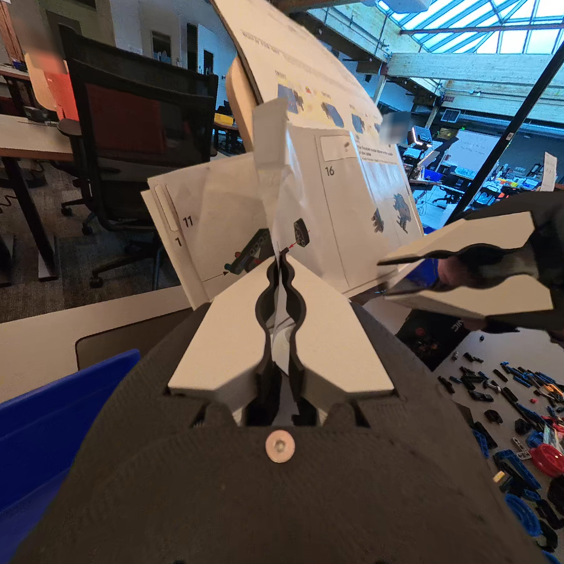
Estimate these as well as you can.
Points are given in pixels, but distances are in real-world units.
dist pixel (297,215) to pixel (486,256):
14.7 centimeters
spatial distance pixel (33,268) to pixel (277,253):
190.8 centimeters
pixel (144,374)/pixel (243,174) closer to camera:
pixel (144,374)
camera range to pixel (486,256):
17.7 centimeters
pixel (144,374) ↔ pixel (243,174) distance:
13.1 centimeters
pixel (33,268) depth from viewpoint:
137.8 centimeters
